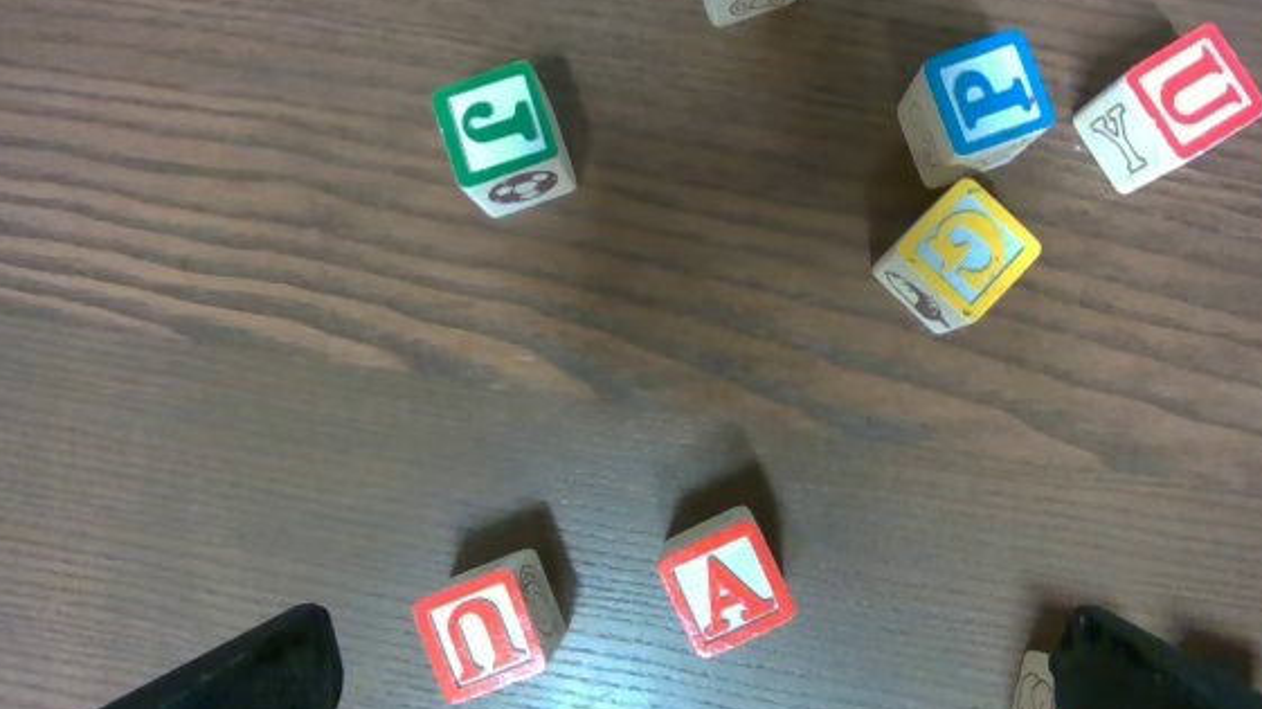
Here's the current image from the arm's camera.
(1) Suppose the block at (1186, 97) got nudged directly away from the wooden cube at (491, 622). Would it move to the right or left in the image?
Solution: right
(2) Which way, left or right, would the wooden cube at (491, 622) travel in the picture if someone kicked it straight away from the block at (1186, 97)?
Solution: left
